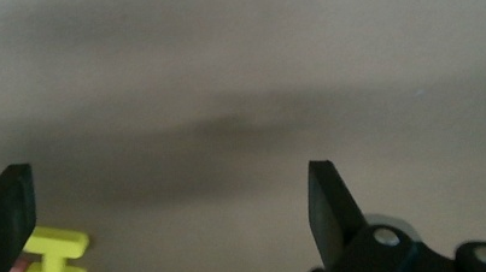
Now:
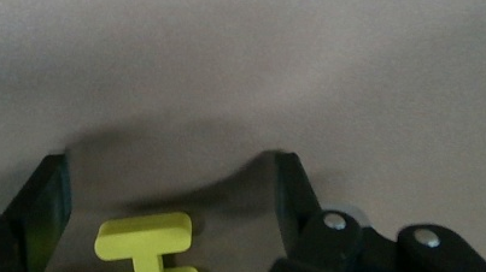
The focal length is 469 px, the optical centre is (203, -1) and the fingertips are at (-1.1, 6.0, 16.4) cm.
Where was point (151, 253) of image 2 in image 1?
[58, 253]
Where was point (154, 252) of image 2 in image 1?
[60, 253]
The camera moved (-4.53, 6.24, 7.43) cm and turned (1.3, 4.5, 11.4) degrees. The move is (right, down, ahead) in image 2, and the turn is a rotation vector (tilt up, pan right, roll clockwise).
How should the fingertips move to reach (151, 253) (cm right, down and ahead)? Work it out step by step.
In image 1: (58, 253)
Lens distortion: small
With the camera's turn undone = (58, 253) rotated by (-1.3, -4.5, -11.4) degrees = (71, 302)
Parallax in x = 71 - 151 = -80 px
Pixels from centre = 71 - 203 = -132 px
Depth = (focal length * move right - pixels from centre * move ahead) / parallax = (469 * (-4.53) - (-132) * 7.43) / (-80) = (-2124.57 - (-980.76)) / (-80) = -1143.81 / (-80) = 14.3 cm
Right of the camera = (x - centre x) * depth / focal length = (151 - 203) * 14.3 / 469 = -1.6 cm
Down from the camera = (y - centre y) * depth / focal length = (253 - (-1)) * 14.3 / 469 = 7.7 cm
Offset = (right, down, depth) - fingertips = (-1.6, 7.7, 14.3) - (-1.1, 6.0, 16.4) = (-0.5, 1.7, -2.1) cm
Between the fingers? maybe
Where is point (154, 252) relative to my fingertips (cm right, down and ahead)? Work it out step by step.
In image 1: (60, 253)
Lens distortion: small
With the camera's turn undone = (60, 253) rotated by (-1.3, -4.5, -11.4) degrees = (74, 301)
Parallax in x = 74 - 154 = -80 px
Pixels from centre = 74 - 203 = -129 px
Depth = (focal length * move right - pixels from centre * move ahead) / parallax = (469 * (-4.53) - (-129) * 7.43) / (-80) = (-2124.57 - (-958.47)) / (-80) = -1166.1 / (-80) = 14.6 cm
Right of the camera = (x - centre x) * depth / focal length = (154 - 203) * 14.6 / 469 = -1.5 cm
Down from the camera = (y - centre y) * depth / focal length = (252 - (-1)) * 14.6 / 469 = 7.9 cm
Offset = (right, down, depth) - fingertips = (-1.5, 7.9, 14.6) - (-1.1, 6.0, 16.4) = (-0.4, 1.9, -1.8) cm
Between the fingers? maybe
